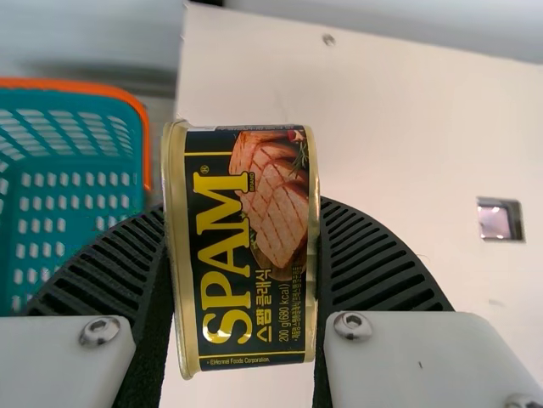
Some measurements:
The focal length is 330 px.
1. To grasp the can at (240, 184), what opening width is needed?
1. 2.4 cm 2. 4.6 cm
2
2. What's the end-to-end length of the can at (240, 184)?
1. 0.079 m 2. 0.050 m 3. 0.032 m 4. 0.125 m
1
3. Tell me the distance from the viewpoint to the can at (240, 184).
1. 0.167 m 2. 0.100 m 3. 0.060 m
2
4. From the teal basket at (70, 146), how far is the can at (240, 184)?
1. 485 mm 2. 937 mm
1
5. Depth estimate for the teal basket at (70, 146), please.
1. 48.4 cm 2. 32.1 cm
1
